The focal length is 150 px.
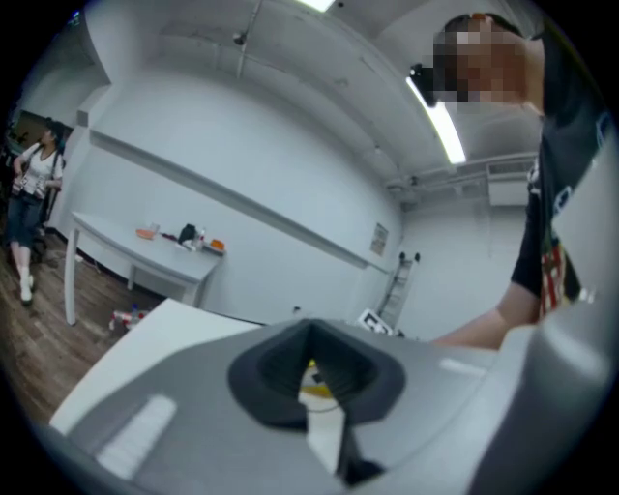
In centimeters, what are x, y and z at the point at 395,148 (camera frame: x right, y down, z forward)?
(140.8, -166.4, 196.4)

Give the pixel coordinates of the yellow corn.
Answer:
(312,364)

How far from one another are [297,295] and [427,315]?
7.151 feet

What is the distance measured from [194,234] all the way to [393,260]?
3355 mm

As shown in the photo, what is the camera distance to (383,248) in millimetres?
2675

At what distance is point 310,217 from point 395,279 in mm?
2107

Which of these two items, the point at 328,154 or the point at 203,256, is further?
the point at 328,154

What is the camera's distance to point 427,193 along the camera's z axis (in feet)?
8.44

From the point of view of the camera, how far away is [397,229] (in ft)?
9.49

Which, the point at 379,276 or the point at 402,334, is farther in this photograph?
the point at 379,276

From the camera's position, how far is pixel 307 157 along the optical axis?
180.7cm

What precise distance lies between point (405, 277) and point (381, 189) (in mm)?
1771

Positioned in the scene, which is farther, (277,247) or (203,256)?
(277,247)

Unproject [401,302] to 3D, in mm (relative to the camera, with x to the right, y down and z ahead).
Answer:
(1655, 995, 2316)

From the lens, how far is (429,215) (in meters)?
2.49

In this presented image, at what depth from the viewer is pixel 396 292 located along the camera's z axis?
254.7cm

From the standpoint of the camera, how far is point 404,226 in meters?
2.95

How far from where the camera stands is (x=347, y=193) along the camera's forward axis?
2168mm
